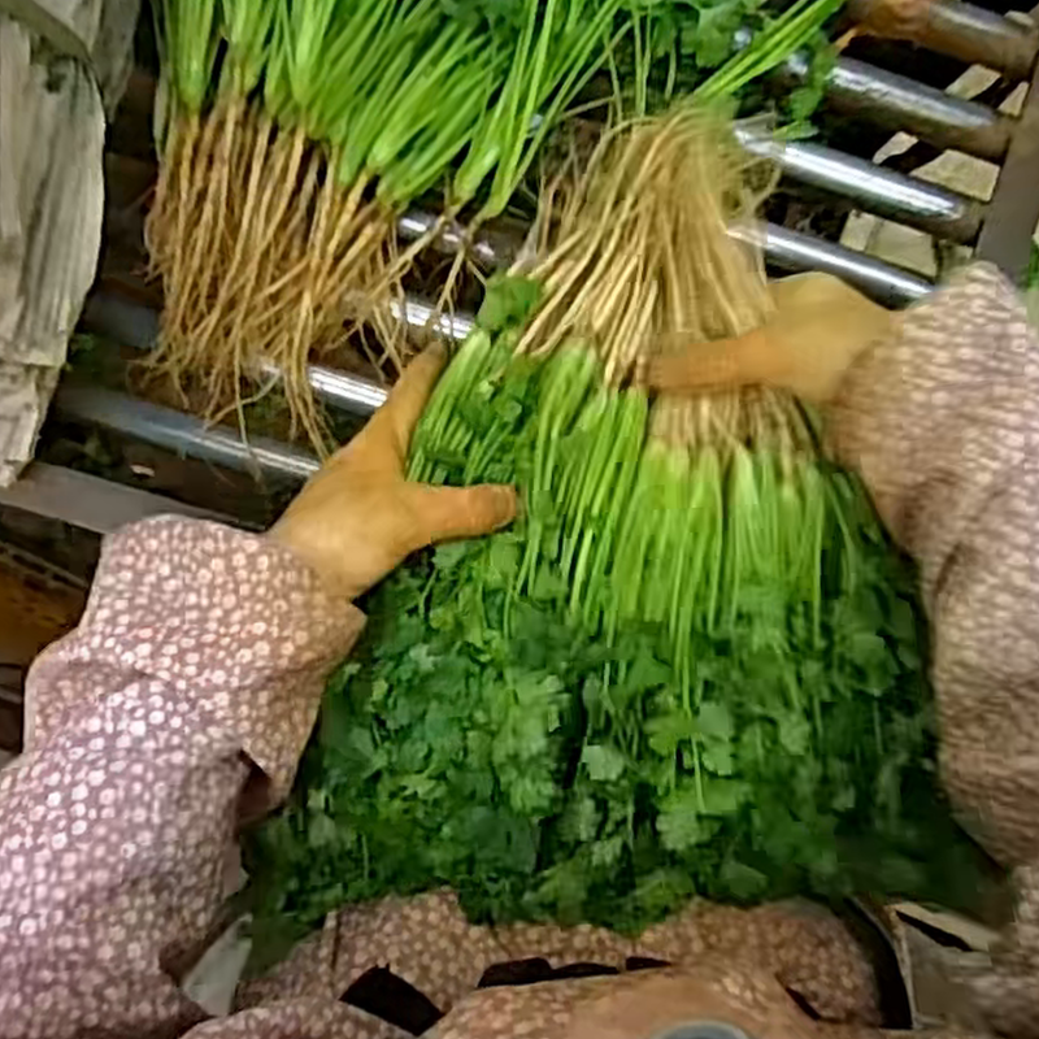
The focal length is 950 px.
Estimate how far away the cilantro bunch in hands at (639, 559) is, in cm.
42.2
